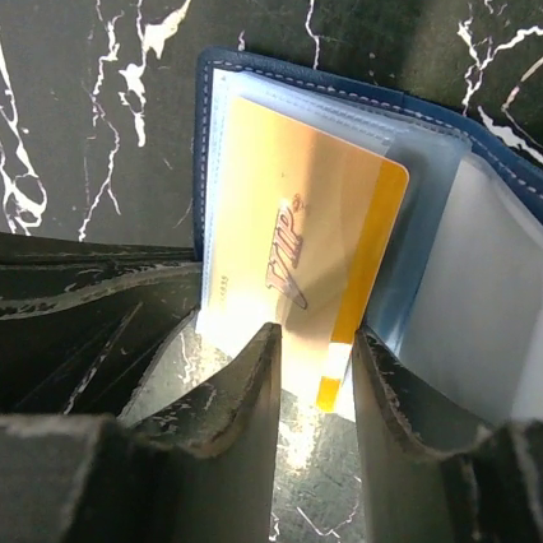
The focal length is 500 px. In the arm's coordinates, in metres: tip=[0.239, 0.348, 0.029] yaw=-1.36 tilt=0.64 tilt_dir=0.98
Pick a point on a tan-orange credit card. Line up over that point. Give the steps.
Tan-orange credit card: pixel (309, 204)
Going straight down, the gripper lands at: (317, 339)
Error right in the image ≈ 0.000 m
Error up in the image ≈ 0.043 m
Image right, in the arm's axes = (cos(yaw), sin(yaw)) = (cos(-1.36), sin(-1.36)) = (0.209, -0.978)
Image up, in the arm's axes = (-sin(yaw), cos(yaw)) = (0.978, 0.209)
Move = error right · image right + error up · image up = 0.000 · (0.209, -0.978) + 0.043 · (0.978, 0.209) = (0.042, 0.009) m
New position = tip + move = (0.239, 0.348) + (0.042, 0.009) = (0.281, 0.357) m
Distance to move = √(0.042² + 0.009²) = 0.043 m
Lined up before moving (within 0.02 m)? 0.043 ≥ 0.02, so no
